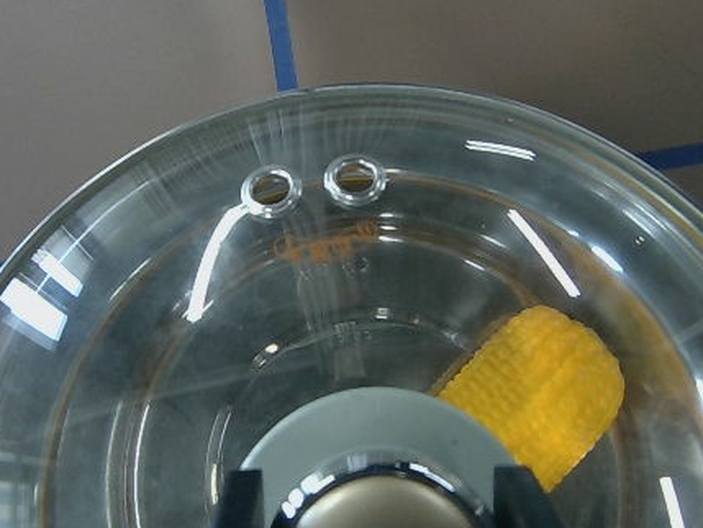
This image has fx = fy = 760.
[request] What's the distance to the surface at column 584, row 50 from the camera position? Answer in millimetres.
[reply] Roughly 370 millimetres.
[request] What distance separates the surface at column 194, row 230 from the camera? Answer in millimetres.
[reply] Roughly 243 millimetres.
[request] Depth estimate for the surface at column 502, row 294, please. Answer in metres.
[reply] Roughly 0.269 metres.
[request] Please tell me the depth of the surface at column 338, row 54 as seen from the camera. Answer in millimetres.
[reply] Roughly 373 millimetres.
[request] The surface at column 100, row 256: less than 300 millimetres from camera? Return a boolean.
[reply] True
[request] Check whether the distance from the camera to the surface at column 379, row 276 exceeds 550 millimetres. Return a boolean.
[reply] False
